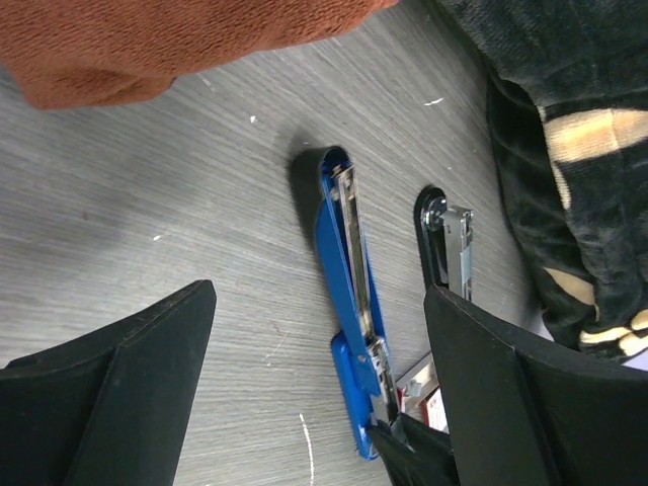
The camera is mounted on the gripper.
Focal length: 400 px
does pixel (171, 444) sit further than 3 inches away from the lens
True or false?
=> true
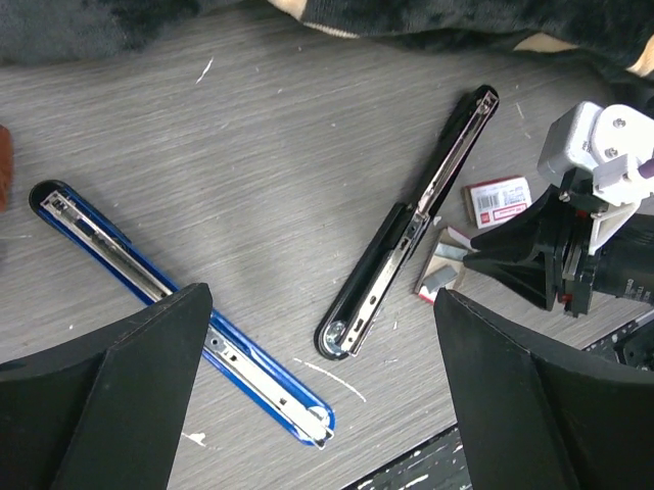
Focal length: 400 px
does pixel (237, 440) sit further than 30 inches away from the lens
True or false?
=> false
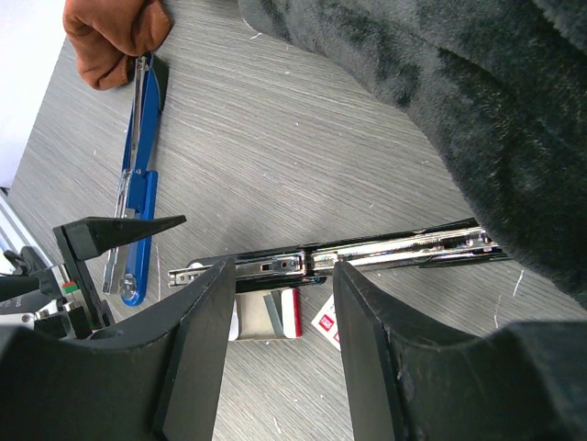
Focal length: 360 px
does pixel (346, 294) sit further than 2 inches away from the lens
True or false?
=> true
